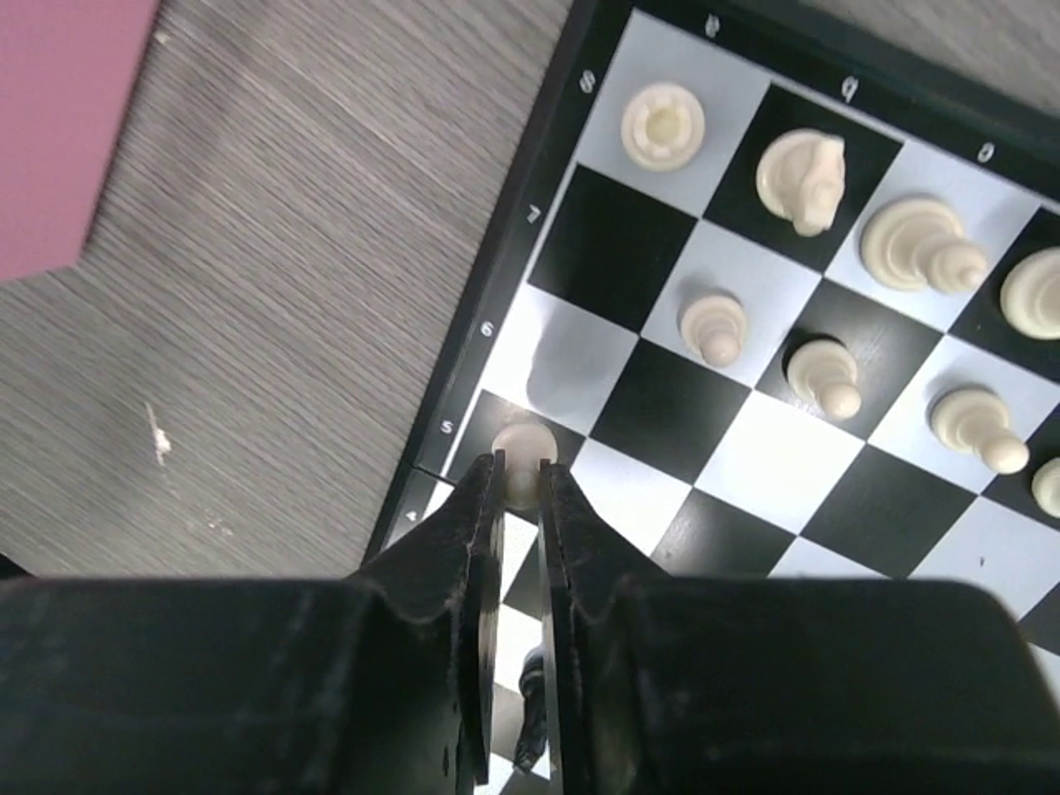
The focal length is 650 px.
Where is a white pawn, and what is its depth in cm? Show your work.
Location: (969, 418)
Opposite edges: (937, 403), (1027, 450)
Apparent span = sqrt((1027 - 937)^2 + (450 - 403)^2) = 102 px
Actual span: about 2.2 cm
Distance = focal length * actual span / apparent span = 650 * 2.2 / 102 = 14.0 cm
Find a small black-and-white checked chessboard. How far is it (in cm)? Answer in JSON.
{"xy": [726, 479], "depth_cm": 17.2}
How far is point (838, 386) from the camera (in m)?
0.138
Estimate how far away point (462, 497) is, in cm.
11.5
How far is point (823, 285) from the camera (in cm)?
14.9
